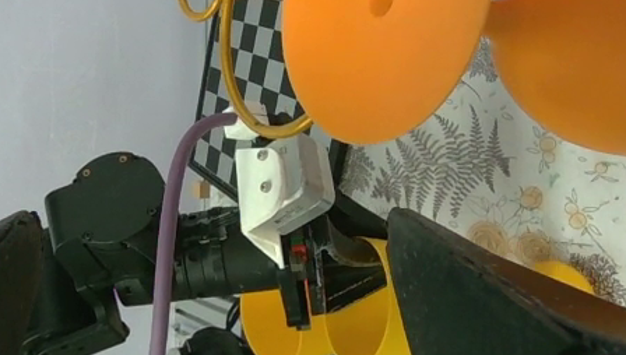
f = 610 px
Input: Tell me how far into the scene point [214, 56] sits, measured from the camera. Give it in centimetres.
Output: about 84.4 centimetres
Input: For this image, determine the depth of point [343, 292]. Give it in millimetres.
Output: about 404 millimetres
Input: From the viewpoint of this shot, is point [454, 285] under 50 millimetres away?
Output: nope
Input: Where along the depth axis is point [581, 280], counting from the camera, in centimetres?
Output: about 47.1 centimetres
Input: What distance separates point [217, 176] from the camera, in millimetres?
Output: about 838 millimetres
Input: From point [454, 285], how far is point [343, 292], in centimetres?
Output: about 29.6 centimetres
